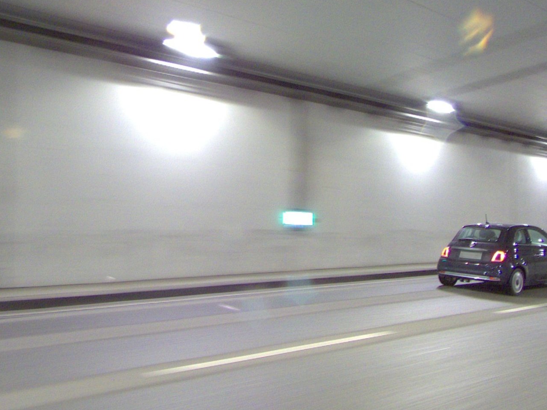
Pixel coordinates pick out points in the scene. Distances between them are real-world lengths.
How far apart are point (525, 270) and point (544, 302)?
1914mm

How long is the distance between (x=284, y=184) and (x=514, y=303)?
5.51 metres

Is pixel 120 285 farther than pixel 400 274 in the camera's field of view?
No

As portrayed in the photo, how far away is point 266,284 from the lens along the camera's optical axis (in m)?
8.75

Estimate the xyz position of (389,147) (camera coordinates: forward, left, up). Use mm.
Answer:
(13705, -3543, 1710)

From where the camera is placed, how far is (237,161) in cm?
1024

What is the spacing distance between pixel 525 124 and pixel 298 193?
11.9 metres

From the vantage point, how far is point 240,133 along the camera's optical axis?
1035 centimetres

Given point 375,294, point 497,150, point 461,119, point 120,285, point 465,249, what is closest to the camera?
point 120,285

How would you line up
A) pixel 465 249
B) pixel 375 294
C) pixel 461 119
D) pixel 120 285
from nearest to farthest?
pixel 120 285 → pixel 375 294 → pixel 465 249 → pixel 461 119

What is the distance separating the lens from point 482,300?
7942mm

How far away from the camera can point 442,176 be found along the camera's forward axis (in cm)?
1535

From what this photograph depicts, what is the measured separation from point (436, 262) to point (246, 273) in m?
4.01

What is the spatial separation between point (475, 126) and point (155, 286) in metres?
13.1

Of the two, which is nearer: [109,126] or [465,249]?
[109,126]

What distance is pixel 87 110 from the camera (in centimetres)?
814

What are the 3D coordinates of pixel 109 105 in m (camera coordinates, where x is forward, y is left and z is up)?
(8.44, 3.40, 1.98)

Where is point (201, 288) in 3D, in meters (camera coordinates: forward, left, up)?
(7.91, 1.39, -1.53)

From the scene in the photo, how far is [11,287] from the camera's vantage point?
21.8 feet

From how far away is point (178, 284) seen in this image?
7.83 metres

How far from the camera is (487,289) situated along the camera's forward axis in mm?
8943

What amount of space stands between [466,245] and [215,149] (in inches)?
224

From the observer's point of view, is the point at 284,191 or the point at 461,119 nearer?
the point at 284,191
